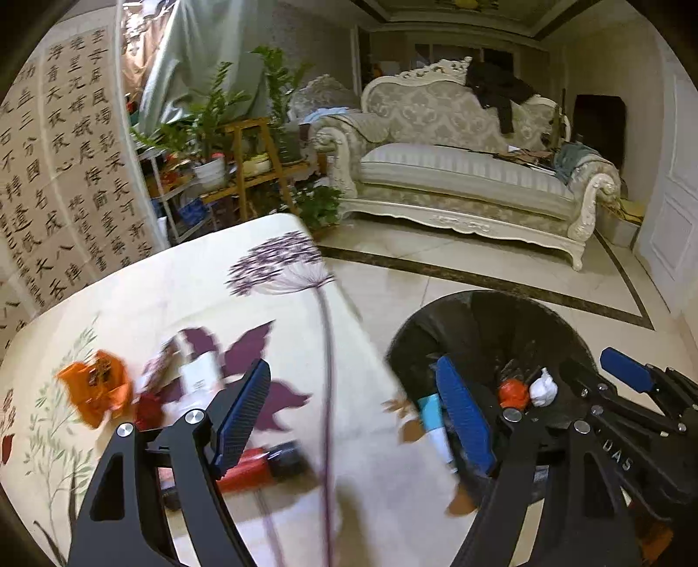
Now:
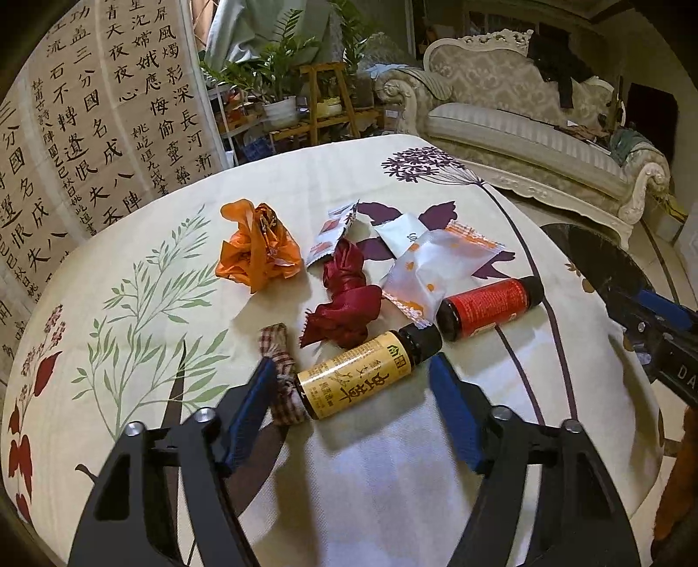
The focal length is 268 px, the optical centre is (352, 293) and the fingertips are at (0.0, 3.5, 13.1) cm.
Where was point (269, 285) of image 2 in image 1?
[114, 416]
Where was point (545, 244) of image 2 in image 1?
[366, 375]
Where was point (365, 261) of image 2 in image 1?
[171, 403]
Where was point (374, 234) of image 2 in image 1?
[182, 373]
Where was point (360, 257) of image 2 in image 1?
[157, 403]
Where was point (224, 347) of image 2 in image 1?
[92, 461]
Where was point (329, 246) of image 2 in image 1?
[139, 393]
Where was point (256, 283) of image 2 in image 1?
[93, 422]
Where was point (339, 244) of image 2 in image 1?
[142, 395]
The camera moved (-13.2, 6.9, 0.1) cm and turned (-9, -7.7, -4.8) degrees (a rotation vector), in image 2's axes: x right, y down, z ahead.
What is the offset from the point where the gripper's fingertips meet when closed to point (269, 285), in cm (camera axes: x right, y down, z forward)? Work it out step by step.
Match in image 1: (114, 416)
Lens distortion: too large to triangulate
Depth: about 17.9 cm
Right of the camera: about -5.7 cm
Down from the camera: about -0.5 cm
From the fingertips = (right, down, depth) - fingertips = (-5.7, -0.5, 17.9) - (0.0, 3.5, 13.1) = (-5.7, -4.0, 4.8) cm
Between the fingers? no
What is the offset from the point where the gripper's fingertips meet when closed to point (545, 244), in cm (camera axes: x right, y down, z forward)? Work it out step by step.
Match in image 1: (366, 375)
Lens distortion: too large to triangulate
Depth: about 17.8 cm
Right of the camera: about 16.0 cm
Down from the camera: about -4.0 cm
From the fingertips = (right, down, depth) - fingertips = (16.0, -4.0, 17.8) - (0.0, 3.5, 13.1) = (16.0, -7.5, 4.7) cm
Between the fingers? no
